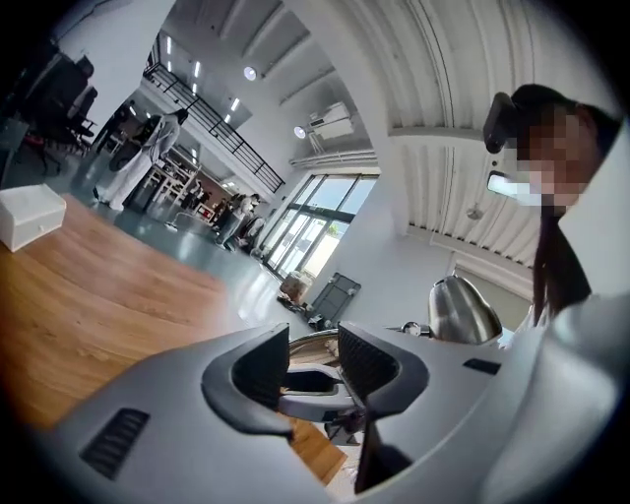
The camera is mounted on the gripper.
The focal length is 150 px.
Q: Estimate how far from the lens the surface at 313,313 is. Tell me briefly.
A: About 286 centimetres from the camera.
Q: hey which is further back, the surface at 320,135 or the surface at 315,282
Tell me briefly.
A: Looks like the surface at 320,135.
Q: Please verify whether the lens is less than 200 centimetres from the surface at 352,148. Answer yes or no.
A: No.
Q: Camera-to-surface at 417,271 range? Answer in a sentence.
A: I'd say 242 centimetres.
